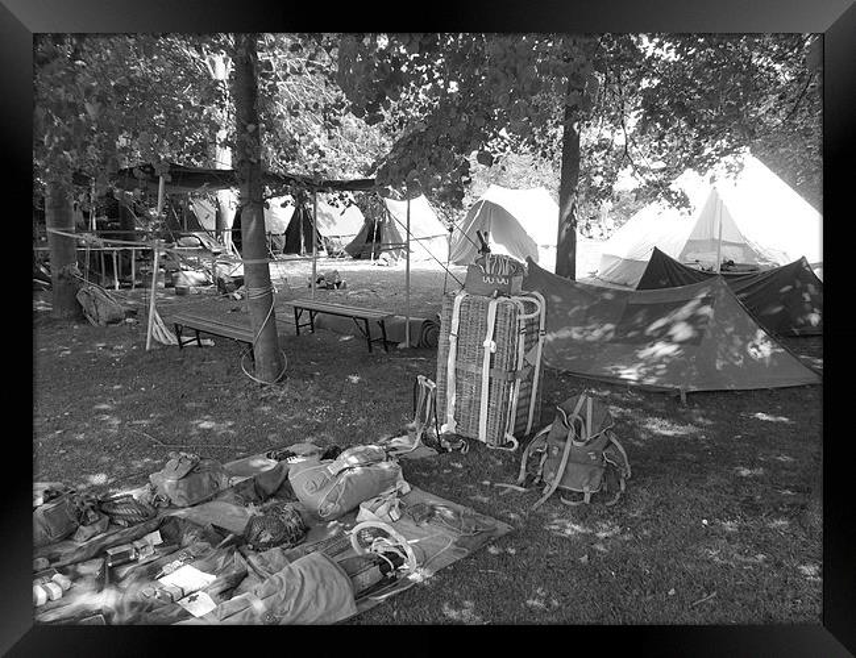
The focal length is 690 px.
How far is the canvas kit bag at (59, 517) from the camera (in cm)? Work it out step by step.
Opposite edges: (72, 494), (35, 547)
Actual size ≈ 38.7 cm
Apparent size = √((72 - 35)² + (547 - 494)²) = 65 px
Depth = focal length · actual size / apparent size = 690 · 38.7 / 65 = 410.8 cm
